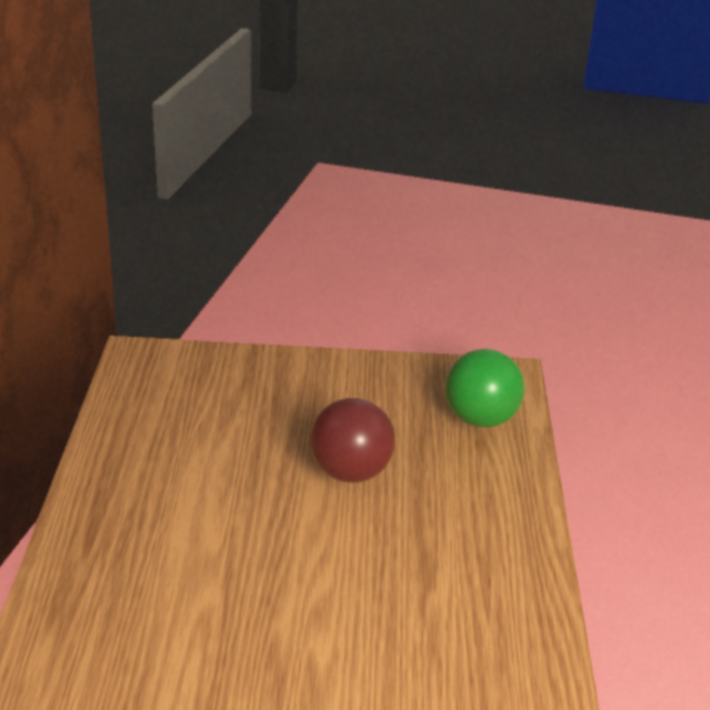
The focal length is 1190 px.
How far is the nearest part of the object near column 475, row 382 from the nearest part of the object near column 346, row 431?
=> 69 millimeters.
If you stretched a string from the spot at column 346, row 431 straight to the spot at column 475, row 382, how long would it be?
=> 129 millimeters.
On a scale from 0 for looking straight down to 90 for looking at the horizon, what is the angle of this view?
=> 57 degrees.
